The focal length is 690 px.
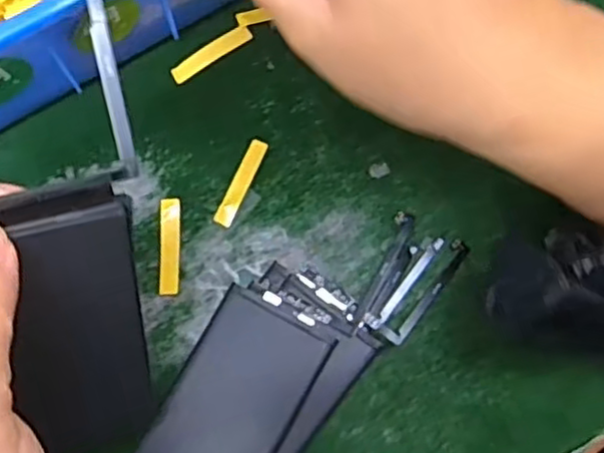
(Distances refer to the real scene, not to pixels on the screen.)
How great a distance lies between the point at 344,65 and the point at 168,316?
12.9cm

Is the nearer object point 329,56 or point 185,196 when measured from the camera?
point 329,56

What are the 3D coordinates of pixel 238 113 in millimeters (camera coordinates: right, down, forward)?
(-27, -48, 294)

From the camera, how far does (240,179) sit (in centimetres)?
28.3

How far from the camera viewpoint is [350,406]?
0.26 m

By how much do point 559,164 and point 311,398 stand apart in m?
0.12

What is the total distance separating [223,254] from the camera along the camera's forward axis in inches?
10.93

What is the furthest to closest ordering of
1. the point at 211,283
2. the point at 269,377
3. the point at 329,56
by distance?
the point at 211,283 > the point at 269,377 > the point at 329,56

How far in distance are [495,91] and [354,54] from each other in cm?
4.0

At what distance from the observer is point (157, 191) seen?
0.931 ft

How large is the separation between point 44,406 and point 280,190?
12.7cm

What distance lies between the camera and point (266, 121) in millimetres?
293

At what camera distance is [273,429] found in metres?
0.24

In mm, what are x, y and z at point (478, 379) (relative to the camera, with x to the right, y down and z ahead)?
(68, 59, 266)

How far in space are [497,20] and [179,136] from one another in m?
0.15

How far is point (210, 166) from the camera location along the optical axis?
0.942 ft

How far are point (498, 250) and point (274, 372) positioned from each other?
102mm

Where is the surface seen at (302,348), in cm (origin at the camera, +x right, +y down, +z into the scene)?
(0.0, 4.4, 25.1)

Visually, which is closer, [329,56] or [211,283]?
[329,56]

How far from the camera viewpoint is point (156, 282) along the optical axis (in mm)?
273

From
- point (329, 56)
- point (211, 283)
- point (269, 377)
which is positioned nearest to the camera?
point (329, 56)

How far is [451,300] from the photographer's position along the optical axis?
0.893 ft

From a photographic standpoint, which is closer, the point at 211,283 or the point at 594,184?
the point at 594,184
